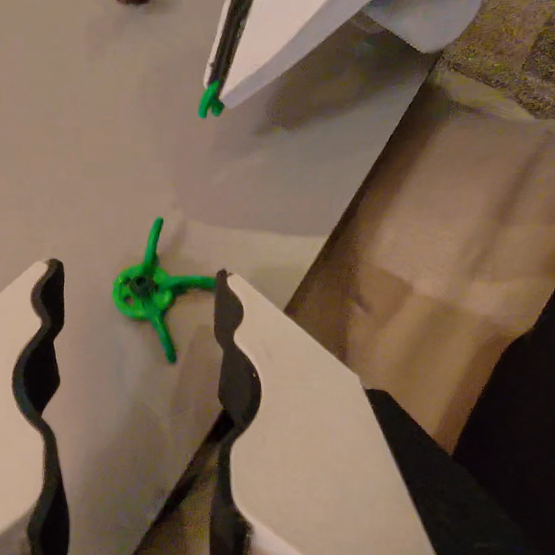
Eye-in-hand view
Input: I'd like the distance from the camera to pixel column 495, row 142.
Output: 8.9 inches
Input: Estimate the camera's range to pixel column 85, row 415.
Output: 5.9 inches
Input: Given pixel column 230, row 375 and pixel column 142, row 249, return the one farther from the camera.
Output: pixel column 142, row 249
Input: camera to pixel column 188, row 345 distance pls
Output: 6.4 inches
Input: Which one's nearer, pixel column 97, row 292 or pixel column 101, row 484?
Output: pixel column 101, row 484
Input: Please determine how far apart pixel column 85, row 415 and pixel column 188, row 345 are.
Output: 1.5 inches
